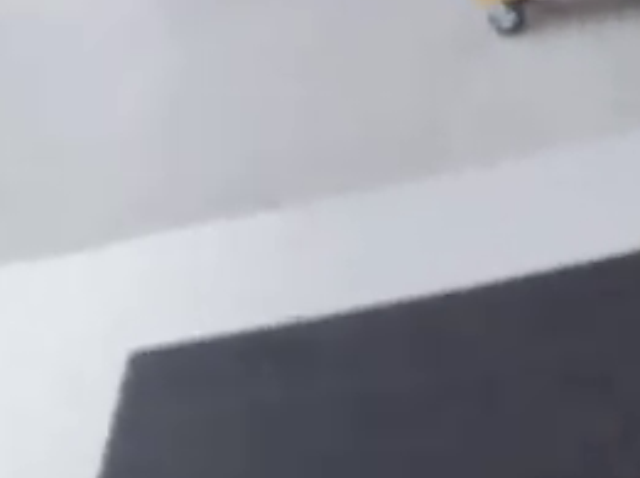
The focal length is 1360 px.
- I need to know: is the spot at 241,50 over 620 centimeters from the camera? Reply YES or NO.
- NO
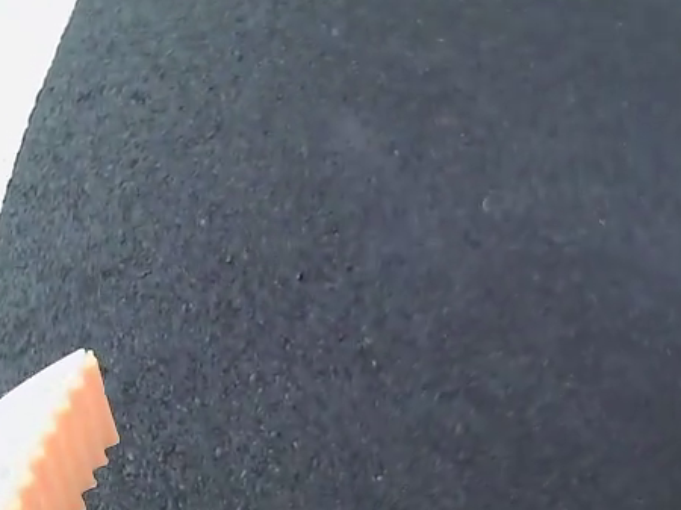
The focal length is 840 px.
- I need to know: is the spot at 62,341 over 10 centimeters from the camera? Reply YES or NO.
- YES
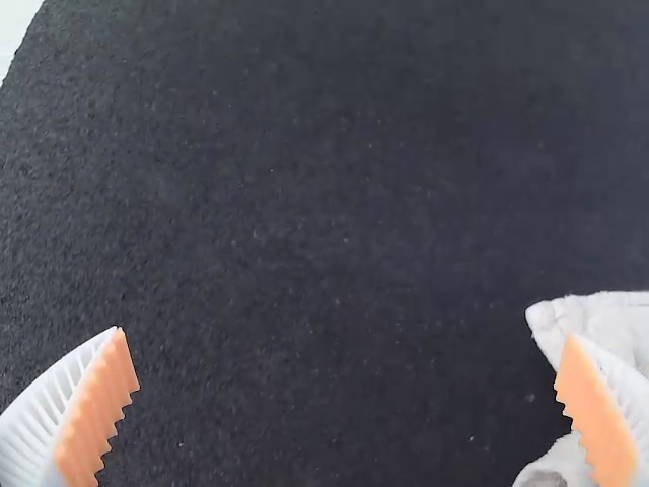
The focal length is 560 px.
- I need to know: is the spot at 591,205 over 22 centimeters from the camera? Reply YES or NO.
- YES
